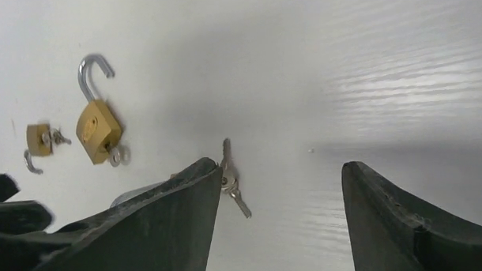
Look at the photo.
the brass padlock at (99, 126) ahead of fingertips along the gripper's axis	11 centimeters
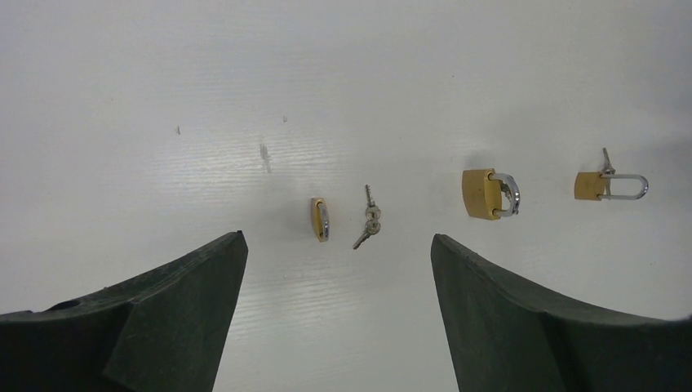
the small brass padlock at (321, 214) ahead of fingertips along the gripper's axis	10 centimeters
